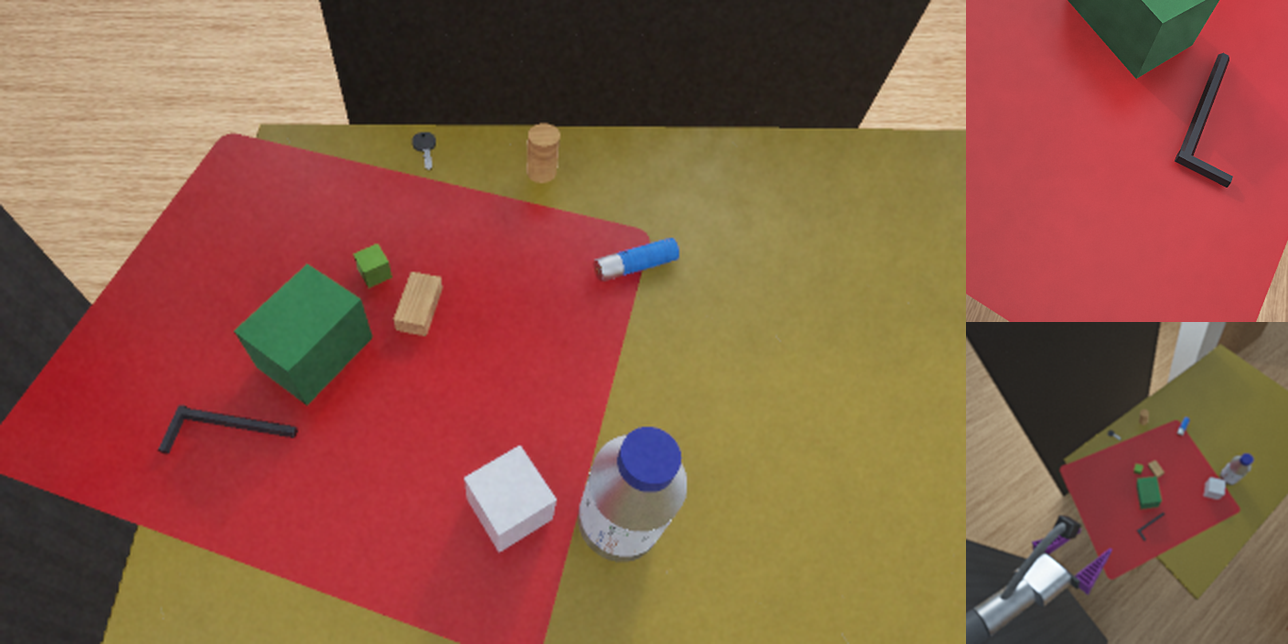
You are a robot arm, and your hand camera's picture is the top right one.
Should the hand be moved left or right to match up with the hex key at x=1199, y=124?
The hex key at x=1199, y=124? right.

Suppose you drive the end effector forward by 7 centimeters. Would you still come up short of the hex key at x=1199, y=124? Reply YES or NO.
YES

